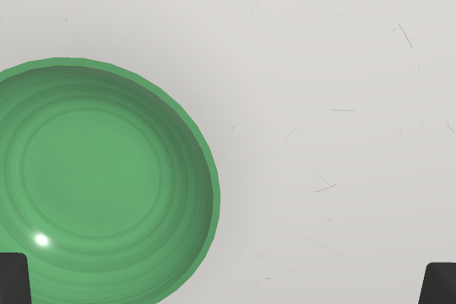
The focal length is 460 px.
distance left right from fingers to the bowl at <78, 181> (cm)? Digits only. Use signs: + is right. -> -6.1
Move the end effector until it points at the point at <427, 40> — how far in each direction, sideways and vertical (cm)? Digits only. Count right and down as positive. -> 9.3, -5.0
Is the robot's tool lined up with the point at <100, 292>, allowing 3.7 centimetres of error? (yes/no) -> No.
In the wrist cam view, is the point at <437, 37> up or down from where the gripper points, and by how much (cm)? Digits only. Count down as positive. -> -5.1
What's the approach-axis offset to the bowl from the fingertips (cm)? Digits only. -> 10.3
